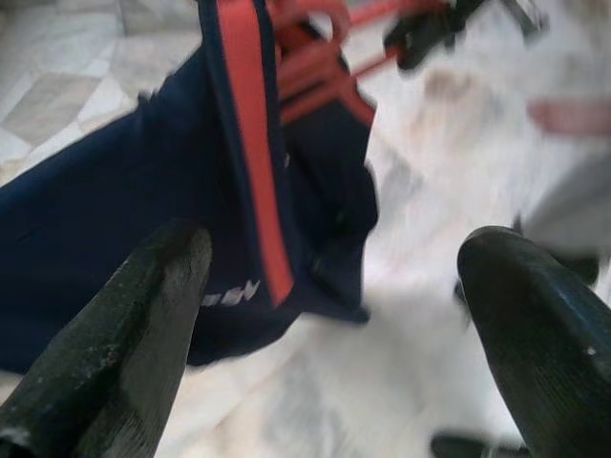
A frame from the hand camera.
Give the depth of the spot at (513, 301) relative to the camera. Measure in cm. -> 7.6 cm
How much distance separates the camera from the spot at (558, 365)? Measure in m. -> 0.064 m
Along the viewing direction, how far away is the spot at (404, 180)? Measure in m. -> 0.874 m
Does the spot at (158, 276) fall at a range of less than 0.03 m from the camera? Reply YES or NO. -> NO
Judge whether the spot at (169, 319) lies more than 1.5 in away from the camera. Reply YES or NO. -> YES
